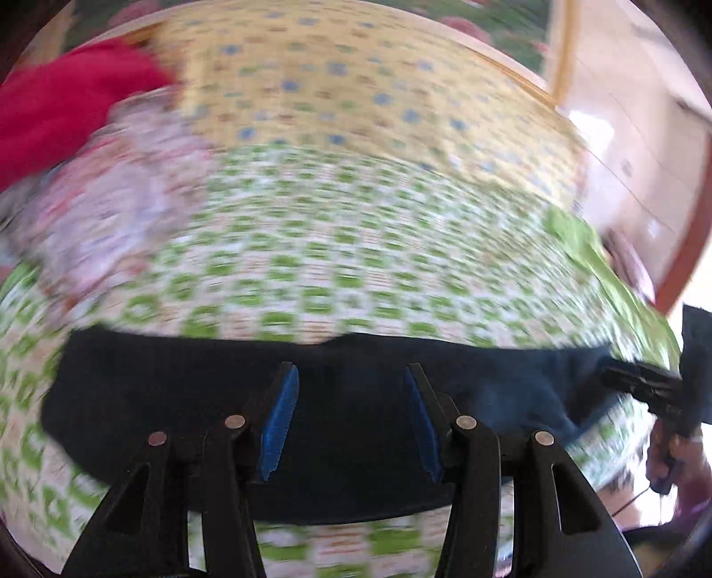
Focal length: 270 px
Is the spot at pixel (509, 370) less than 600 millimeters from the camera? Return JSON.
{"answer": true}
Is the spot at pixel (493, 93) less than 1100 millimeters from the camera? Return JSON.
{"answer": true}
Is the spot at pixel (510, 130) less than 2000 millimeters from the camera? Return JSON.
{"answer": true}
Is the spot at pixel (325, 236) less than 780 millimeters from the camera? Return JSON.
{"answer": true}
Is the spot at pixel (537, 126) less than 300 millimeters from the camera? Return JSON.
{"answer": false}
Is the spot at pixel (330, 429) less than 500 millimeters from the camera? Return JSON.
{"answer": true}
